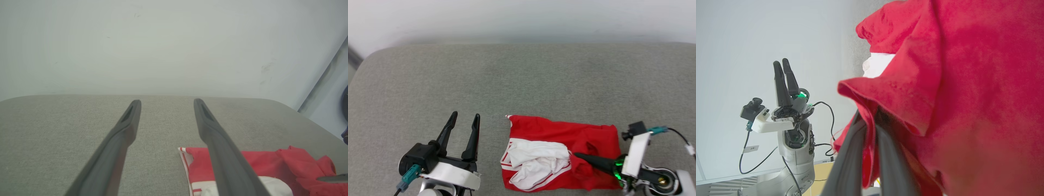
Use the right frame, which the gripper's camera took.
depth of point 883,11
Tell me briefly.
Approximately 18.5 centimetres.
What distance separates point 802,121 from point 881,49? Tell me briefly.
approx 23.7 centimetres
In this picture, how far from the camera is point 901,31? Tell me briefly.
Around 16.5 centimetres.
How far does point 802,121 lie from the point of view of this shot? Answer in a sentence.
It's about 30.4 centimetres away.
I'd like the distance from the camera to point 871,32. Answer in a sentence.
Its depth is about 21.4 centimetres.
